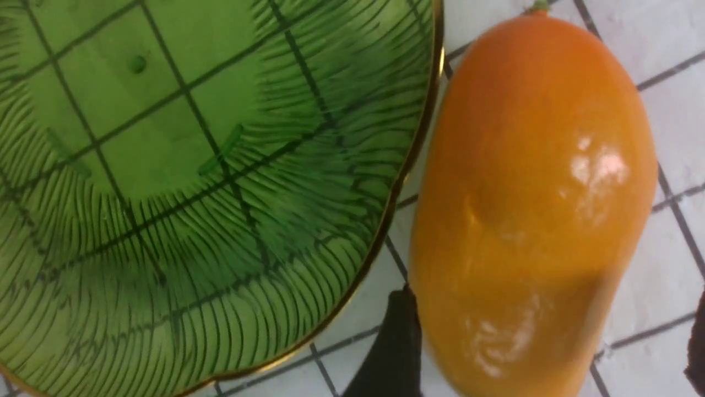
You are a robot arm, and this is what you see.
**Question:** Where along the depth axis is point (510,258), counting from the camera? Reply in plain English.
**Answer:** Point (510,258) lies at roughly 13.2 cm from the camera.

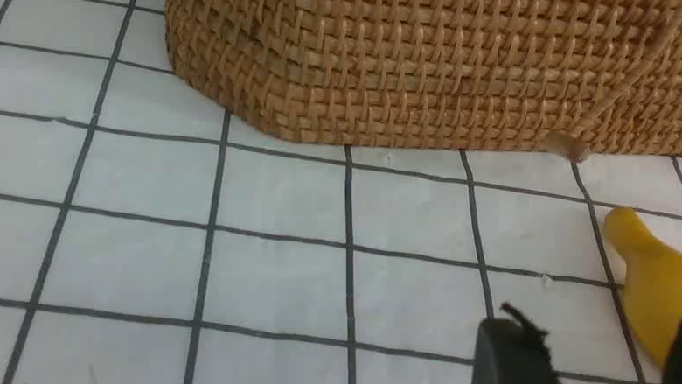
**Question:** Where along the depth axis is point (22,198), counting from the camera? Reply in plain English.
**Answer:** Point (22,198) lies at roughly 24.4 cm from the camera.

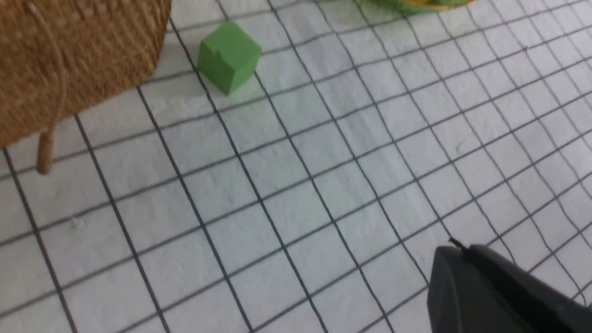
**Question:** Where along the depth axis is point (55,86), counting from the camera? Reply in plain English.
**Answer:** Point (55,86) lies at roughly 25.3 cm from the camera.

